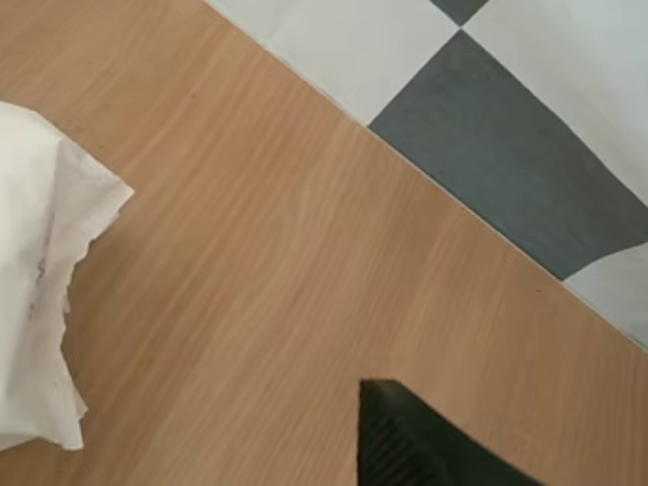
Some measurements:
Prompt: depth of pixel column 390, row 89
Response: About 41.4 cm.

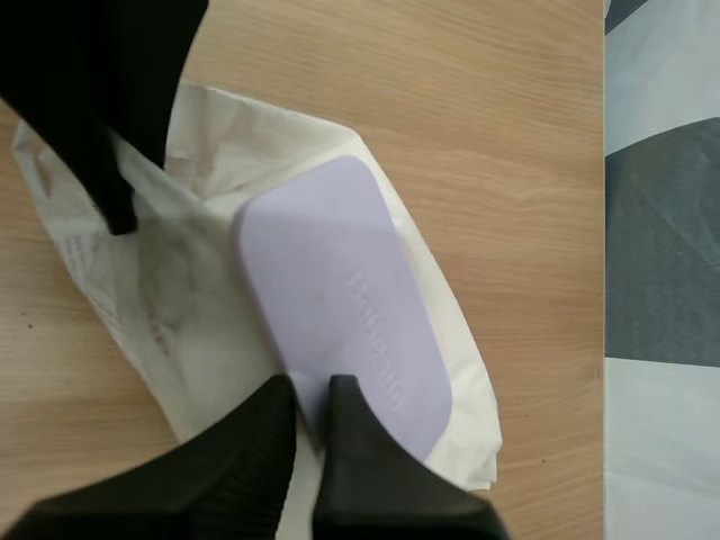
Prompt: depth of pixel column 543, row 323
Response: About 28.4 cm.

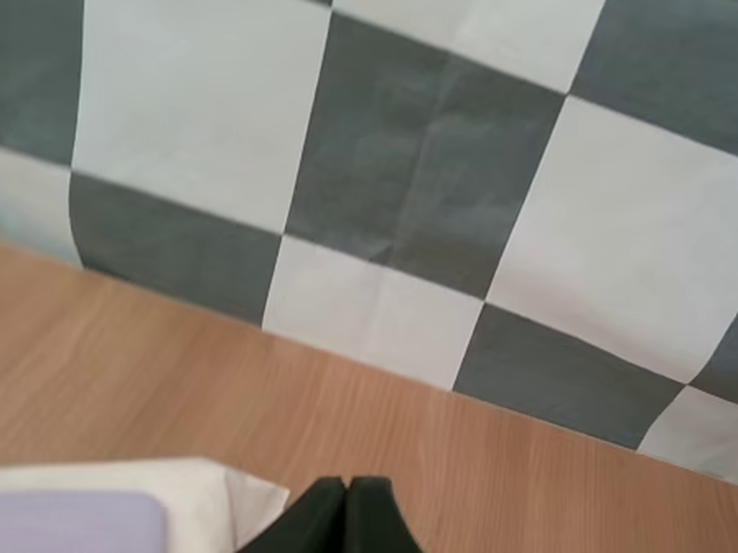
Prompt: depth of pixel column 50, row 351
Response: About 44.2 cm.

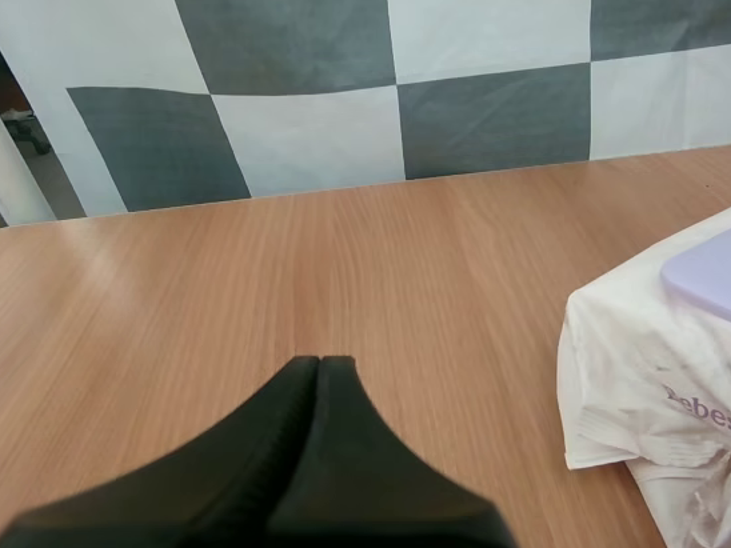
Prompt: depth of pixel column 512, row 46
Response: About 39.6 cm.

